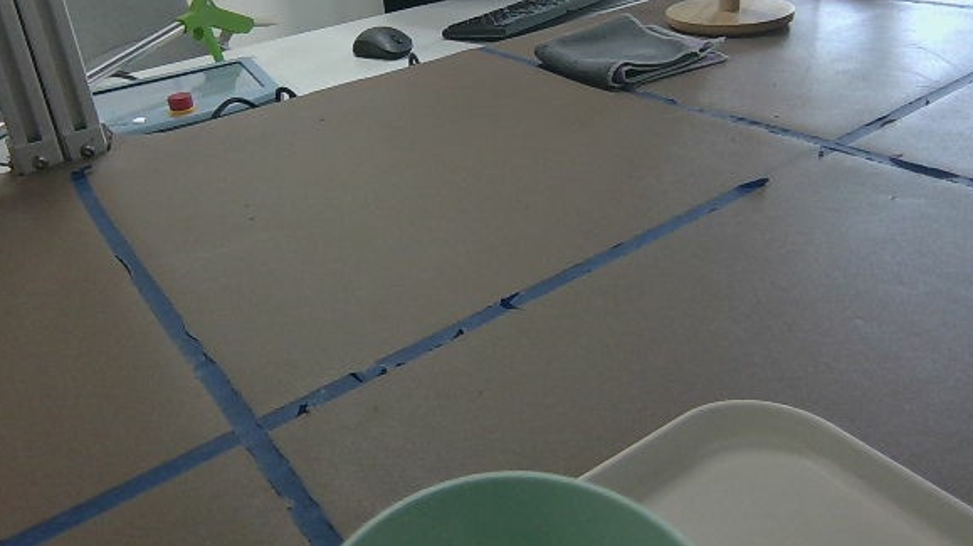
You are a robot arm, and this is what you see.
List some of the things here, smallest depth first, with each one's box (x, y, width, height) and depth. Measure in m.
- gray cloth: [534, 13, 192, 76], 0.706 m
- black computer mouse: [353, 25, 60, 35], 1.228 m

